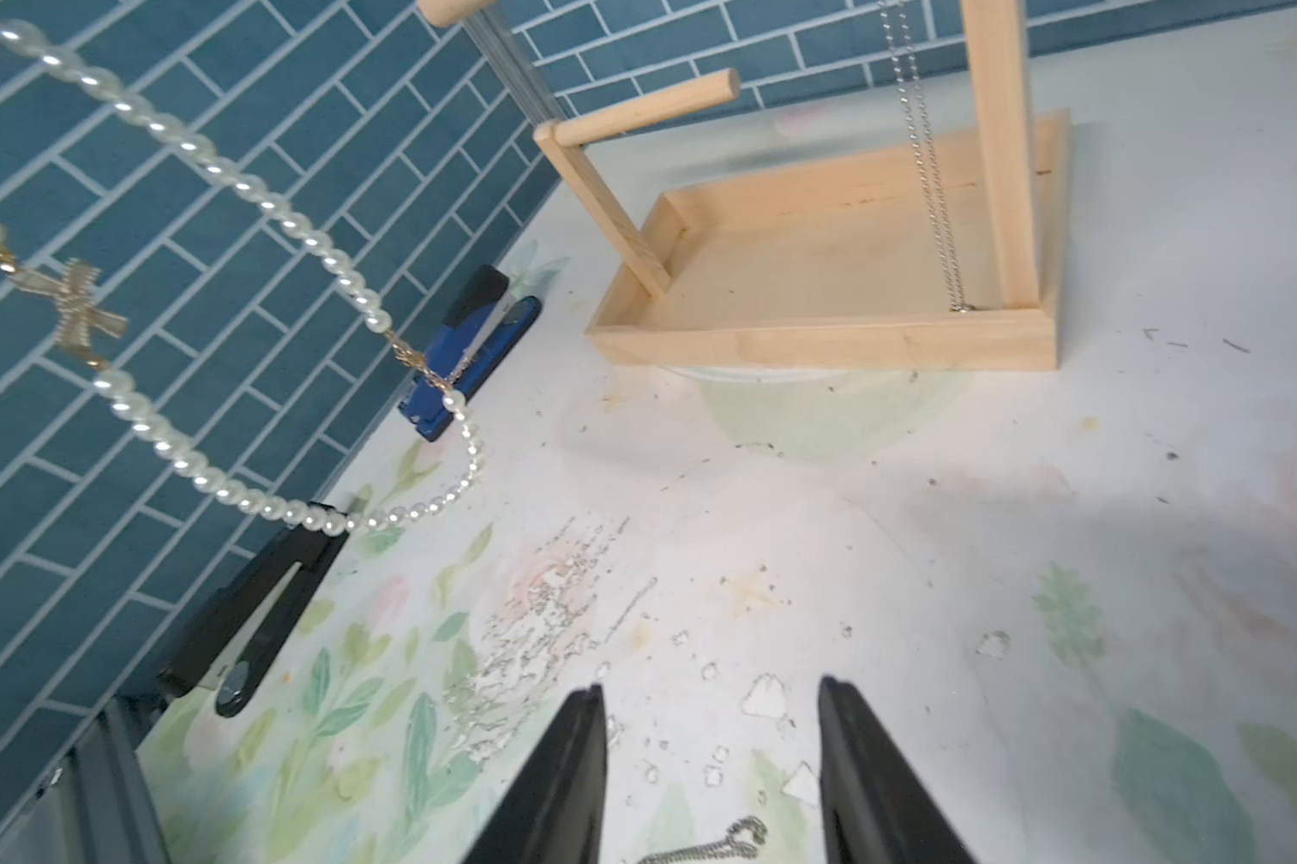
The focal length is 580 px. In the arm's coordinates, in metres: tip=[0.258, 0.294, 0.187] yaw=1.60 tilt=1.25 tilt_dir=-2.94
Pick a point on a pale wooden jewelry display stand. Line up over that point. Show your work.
Pale wooden jewelry display stand: pixel (782, 268)
Where the gripper would land: (922, 847)
Offset right in the image ≈ -0.019 m
Offset up in the image ≈ 0.323 m
Image right, in the arm's axes = (cos(yaw), sin(yaw)) = (cos(1.60), sin(1.60)) = (-0.029, 1.000)
Image up, in the arm's axes = (-sin(yaw), cos(yaw)) = (-1.000, -0.029)
Move = offset right × image right + offset up × image up = -0.019 × (-0.029, 1.000) + 0.323 × (-1.000, -0.029) = (-0.322, -0.028) m
Goal = tip + move = (0.258, 0.294) + (-0.322, -0.028) = (-0.064, 0.266) m
Length of the move = √((-0.322)² + (-0.028)²) = 0.323 m
Already lined up (within 0.02 m)? 0.323 ≥ 0.02, so no
